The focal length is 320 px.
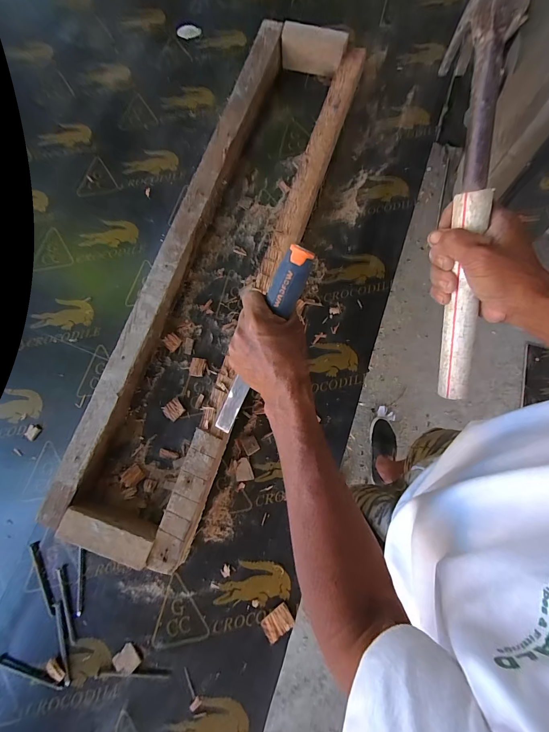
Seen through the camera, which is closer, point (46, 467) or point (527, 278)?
point (527, 278)

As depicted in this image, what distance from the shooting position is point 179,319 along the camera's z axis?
52.0 centimetres

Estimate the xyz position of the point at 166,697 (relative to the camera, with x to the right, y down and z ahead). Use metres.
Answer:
(-0.142, 0.435, 0.415)

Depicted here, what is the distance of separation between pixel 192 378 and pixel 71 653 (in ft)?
1.321

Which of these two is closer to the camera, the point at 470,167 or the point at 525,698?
the point at 525,698

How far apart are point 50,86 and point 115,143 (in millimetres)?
211

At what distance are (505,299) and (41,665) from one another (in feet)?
2.347

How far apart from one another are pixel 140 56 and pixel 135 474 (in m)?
0.827

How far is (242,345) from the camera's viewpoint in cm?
33.9

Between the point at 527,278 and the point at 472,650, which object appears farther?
the point at 527,278

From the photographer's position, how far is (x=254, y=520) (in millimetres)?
461

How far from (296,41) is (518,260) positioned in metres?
0.605

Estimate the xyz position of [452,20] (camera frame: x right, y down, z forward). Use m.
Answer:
(0.384, -0.744, 0.681)

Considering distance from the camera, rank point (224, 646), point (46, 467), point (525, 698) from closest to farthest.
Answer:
point (525, 698), point (224, 646), point (46, 467)

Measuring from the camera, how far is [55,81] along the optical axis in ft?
2.141

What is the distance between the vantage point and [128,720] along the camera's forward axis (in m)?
0.412

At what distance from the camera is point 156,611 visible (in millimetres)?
437

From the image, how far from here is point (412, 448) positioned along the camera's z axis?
0.784 meters

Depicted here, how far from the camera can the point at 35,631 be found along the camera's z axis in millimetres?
432

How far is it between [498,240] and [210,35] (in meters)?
0.753

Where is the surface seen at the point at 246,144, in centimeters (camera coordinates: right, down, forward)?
(-5.1, -40.2, 57.4)

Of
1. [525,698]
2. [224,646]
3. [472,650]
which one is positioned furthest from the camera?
[224,646]

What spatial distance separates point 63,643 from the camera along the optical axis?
0.428 metres
